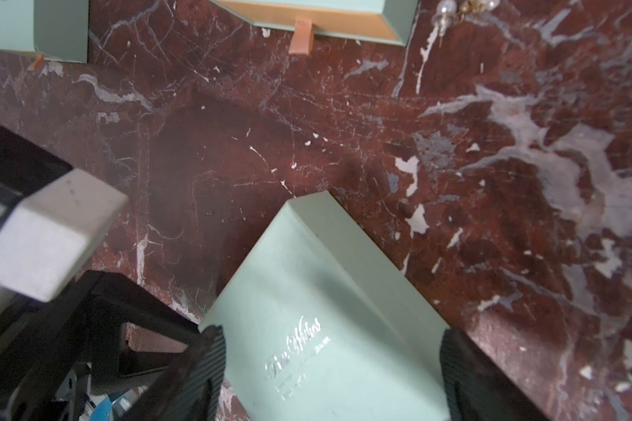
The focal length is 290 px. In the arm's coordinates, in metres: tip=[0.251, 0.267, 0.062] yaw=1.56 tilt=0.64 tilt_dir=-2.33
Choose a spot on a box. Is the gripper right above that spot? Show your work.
Box: pixel (334, 331)
Spot straight below the gripper: (353, 314)
Offset right in the image ≈ -0.008 m
Offset up in the image ≈ -0.008 m
Image right, in the arm's axes = (cos(yaw), sin(yaw)) = (cos(1.56), sin(1.56)) = (0.011, 1.000)
Image up, in the arm's axes = (-sin(yaw), cos(yaw)) = (-1.000, 0.011)
Move = offset right · image right + offset up · image up = -0.008 · (0.011, 1.000) + (-0.008) · (-1.000, 0.011) = (0.008, -0.008) m
Goal = tip + move = (0.251, 0.267) + (0.008, -0.008) = (0.259, 0.259) m
Distance to move = √(0.008² + (-0.008)²) = 0.011 m
Lined up (within 0.02 m)? 0.011 < 0.02, so yes
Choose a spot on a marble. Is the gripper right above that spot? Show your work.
Marble: pixel (536, 155)
Spot straight below the gripper: (353, 314)
Offset right in the image ≈ 0.059 m
Offset up in the image ≈ 0.057 m
Image right, in the arm's axes = (cos(yaw), sin(yaw)) = (cos(1.56), sin(1.56)) = (0.011, 1.000)
Image up, in the arm's axes = (-sin(yaw), cos(yaw)) = (-1.000, 0.011)
Move = offset right · image right + offset up · image up = 0.059 · (0.011, 1.000) + 0.057 · (-1.000, 0.011) = (-0.056, 0.060) m
Goal = tip + move = (0.251, 0.267) + (-0.056, 0.060) = (0.195, 0.327) m
Distance to move = √((-0.056)² + 0.060²) = 0.082 m
Lined up (within 0.02 m)? 0.082 ≥ 0.02, so no
